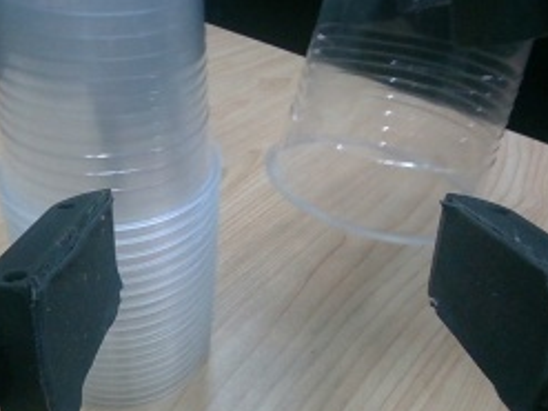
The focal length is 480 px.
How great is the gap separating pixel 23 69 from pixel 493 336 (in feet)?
0.377

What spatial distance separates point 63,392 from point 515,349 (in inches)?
2.86

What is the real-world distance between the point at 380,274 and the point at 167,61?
0.588ft

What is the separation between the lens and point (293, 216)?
29.0cm

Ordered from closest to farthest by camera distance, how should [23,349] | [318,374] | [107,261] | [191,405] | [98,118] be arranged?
[23,349]
[107,261]
[98,118]
[191,405]
[318,374]

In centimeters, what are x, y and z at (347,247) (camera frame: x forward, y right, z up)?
(27.4, 4.0, -2.4)

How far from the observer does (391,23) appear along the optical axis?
0.122 metres

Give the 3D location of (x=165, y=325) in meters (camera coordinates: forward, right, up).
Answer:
(0.160, -0.037, -0.041)

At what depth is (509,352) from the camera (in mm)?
83

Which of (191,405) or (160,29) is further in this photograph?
(191,405)

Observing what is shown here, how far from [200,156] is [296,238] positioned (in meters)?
0.138

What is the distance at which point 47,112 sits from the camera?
0.373ft

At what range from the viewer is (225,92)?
0.422 metres

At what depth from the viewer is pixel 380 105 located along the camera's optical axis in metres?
0.128

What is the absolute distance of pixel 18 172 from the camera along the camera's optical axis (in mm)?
124

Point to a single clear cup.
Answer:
(404, 143)

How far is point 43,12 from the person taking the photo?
0.340ft

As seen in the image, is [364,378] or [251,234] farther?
[251,234]
